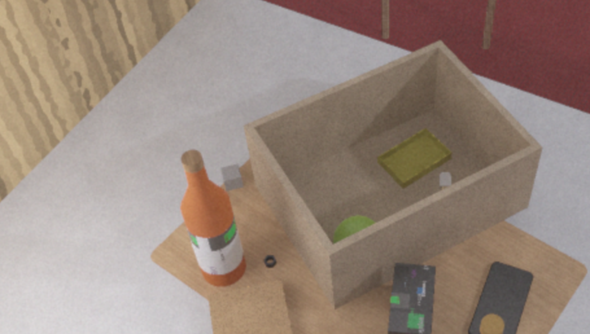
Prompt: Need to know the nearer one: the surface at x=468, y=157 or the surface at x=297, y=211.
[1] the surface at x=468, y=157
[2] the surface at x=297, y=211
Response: 2

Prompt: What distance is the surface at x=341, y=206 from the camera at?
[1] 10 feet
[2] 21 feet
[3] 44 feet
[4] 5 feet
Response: 4

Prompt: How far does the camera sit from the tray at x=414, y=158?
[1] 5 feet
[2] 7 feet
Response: 1

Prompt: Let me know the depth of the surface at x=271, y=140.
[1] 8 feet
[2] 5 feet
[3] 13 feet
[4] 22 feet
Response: 2

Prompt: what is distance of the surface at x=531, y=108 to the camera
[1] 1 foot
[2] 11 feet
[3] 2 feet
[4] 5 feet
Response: 4

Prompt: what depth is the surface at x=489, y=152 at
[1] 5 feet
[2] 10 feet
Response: 1

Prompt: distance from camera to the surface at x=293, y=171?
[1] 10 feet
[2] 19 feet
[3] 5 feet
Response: 3

